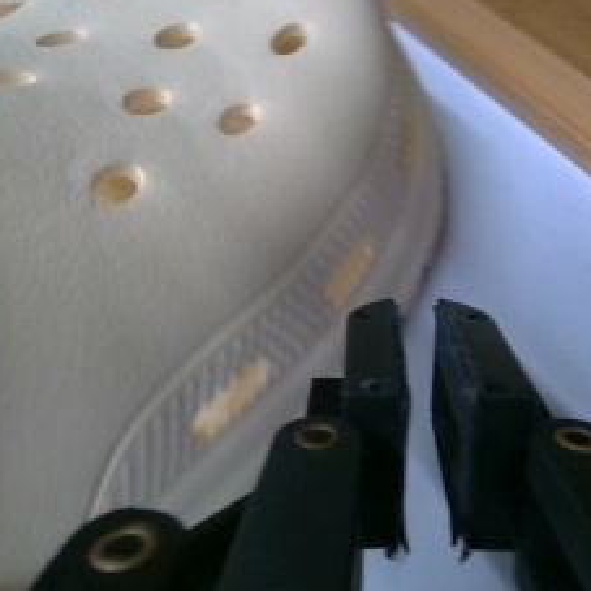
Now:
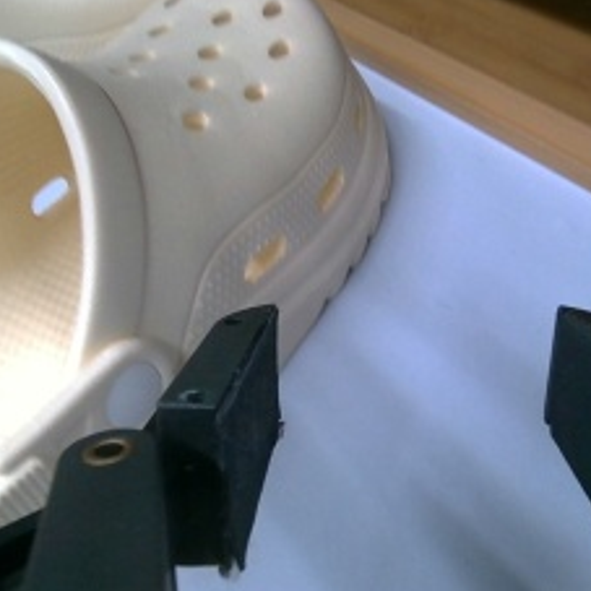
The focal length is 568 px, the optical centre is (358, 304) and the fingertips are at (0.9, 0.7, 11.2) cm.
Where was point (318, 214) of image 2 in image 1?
[327, 311]
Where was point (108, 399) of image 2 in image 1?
out of view
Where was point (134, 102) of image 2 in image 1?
out of view
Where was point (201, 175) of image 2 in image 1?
[116, 292]
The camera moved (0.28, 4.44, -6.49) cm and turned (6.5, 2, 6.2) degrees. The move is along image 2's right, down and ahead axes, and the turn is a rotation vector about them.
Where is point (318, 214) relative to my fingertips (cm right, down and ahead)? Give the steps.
Same point in image 1: (327, 311)
Lens distortion: small
Without the rotation = (327, 311) rotated by (-6.5, -2, -6.2) degrees = (311, 380)
Parallax in y = 380 - 214 = 166 px
Pixels from centre = 380 - 304 = 76 px
Depth = (focal length × move down - pixels from centre × move ahead) / parallax = (568 × 4.44 - 76 × (-6.49)) / 166 = (2521.92 - (-493.24)) / 166 = 3015.16 / 166 = 18.2 cm
Right of the camera = (x - centre x) × depth / focal length = (318 - 358) × 18.2 / 568 = -1.3 cm
Down from the camera = (y - centre y) × depth / focal length = (214 - 304) × 18.2 / 568 = -2.9 cm
Offset = (right, down, depth) - fingertips = (-1.3, -2.9, 18.2) - (0.9, 0.7, 11.2) = (-2.2, -3.6, 7.0) cm
Would closing now pinch that exact spot? no
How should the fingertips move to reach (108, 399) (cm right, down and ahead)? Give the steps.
Same point in image 1: out of view, so can't triangulate
Depth by eye ≈ 12.3 cm
Right of the camera = (x - centre x) × depth / focal length = (108 - 358) × 12.3 / 568 = -5.4 cm
Down from the camera = (y - centre y) × depth / focal length = (399 - 304) × 12.3 / 568 = 2.1 cm
Offset = (right, down, depth) - fingertips = (-5.4, 2.1, 12.3) - (0.9, 0.7, 11.2) = (-6.3, 1.4, 1.1) cm
Would closing now pinch that exact spot? no
